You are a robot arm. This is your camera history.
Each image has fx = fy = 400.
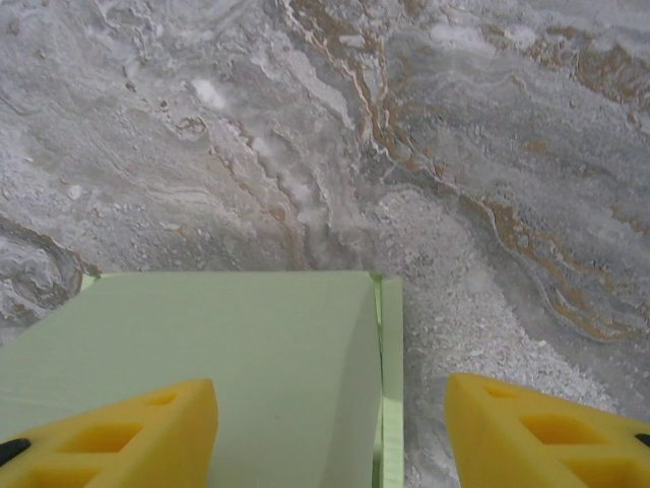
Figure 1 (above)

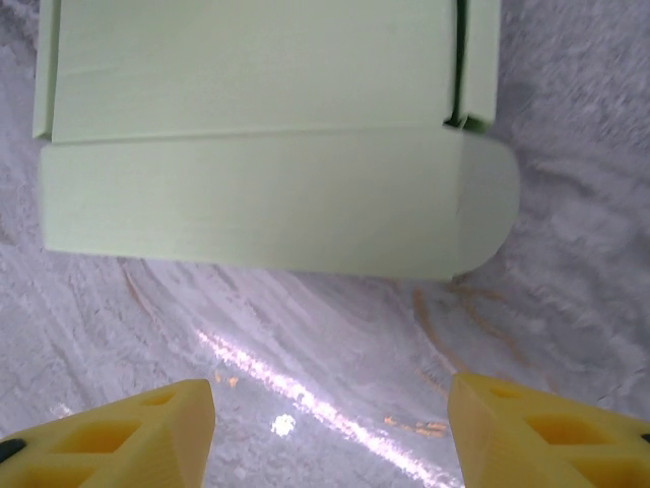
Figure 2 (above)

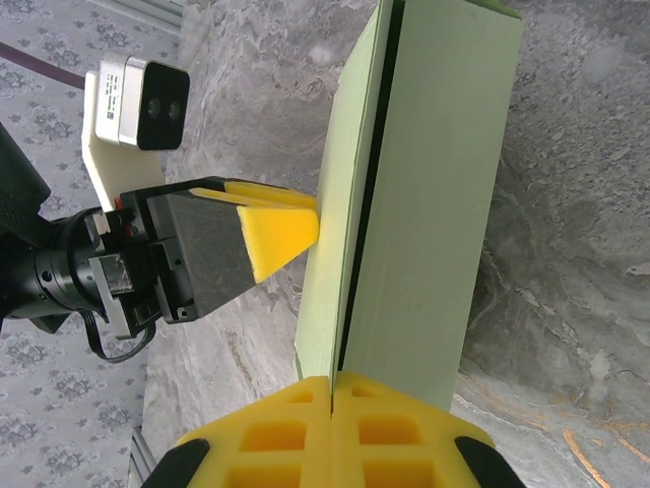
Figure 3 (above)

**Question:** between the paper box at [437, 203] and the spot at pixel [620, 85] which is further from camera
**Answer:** spot at pixel [620, 85]

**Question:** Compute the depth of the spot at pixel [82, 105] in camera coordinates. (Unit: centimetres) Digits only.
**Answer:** 63.7

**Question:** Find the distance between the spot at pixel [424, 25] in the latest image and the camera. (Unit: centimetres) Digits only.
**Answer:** 9.4

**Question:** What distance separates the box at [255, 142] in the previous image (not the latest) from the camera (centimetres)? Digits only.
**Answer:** 11.8

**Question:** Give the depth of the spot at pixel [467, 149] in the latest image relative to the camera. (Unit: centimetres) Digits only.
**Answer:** 10.0

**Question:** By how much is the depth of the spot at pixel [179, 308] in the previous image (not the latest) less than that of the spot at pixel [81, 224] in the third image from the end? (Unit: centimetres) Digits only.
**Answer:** 8.4

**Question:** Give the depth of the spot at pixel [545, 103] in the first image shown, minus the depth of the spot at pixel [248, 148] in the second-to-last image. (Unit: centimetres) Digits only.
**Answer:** 8.5

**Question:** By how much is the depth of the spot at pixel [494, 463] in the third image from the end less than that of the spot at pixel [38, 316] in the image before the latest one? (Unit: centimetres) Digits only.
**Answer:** 13.5

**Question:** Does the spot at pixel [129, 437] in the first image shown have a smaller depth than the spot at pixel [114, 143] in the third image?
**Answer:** yep

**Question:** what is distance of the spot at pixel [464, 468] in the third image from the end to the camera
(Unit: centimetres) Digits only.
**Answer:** 8.4

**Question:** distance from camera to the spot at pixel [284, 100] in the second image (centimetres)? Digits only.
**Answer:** 11.6

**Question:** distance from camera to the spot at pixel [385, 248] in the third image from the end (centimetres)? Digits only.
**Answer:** 20.9

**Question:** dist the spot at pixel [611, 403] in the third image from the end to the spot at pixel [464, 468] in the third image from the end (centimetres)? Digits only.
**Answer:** 13.1

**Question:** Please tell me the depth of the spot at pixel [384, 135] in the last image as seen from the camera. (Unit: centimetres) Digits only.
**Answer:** 9.5

